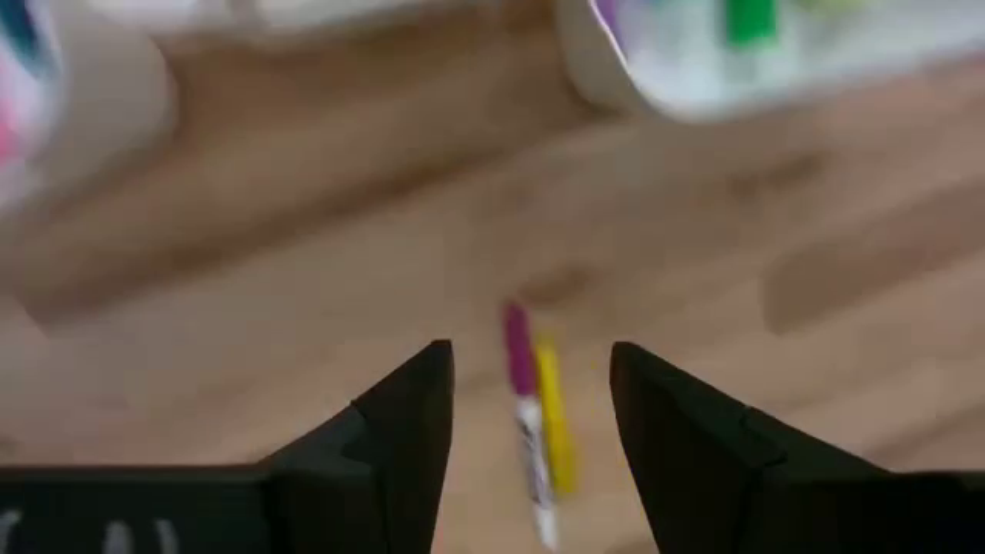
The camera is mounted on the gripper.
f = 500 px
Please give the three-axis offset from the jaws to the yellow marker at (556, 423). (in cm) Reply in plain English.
Shift 1.9 centimeters right, 9.6 centimeters down and 11.4 centimeters forward.

